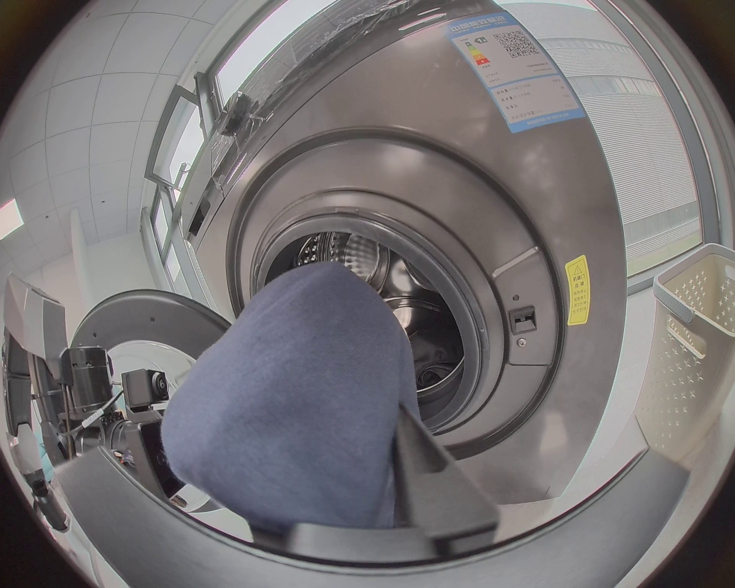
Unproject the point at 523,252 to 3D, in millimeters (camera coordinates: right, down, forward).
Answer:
(113, -31, 122)

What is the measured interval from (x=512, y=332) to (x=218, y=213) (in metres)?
0.40

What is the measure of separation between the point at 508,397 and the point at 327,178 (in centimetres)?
28.3

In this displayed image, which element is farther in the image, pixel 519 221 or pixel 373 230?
pixel 373 230

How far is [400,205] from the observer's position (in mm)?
153

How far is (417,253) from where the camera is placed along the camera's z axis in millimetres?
157

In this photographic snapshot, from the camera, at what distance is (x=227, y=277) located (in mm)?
300

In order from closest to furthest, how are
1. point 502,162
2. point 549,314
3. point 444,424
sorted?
point 502,162 → point 549,314 → point 444,424

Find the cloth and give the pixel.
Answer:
(299,397)

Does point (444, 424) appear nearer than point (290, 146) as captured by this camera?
No

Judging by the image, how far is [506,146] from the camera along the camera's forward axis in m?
0.10

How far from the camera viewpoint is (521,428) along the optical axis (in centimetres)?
16.3

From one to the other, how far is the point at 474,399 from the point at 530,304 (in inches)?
4.57

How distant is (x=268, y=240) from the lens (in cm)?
22.4

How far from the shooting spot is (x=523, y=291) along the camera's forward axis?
13.1 cm

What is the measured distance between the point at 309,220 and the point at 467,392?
240 millimetres

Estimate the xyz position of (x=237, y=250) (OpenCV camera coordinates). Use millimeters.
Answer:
(-200, -67, 265)

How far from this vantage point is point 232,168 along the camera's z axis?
20.0 cm
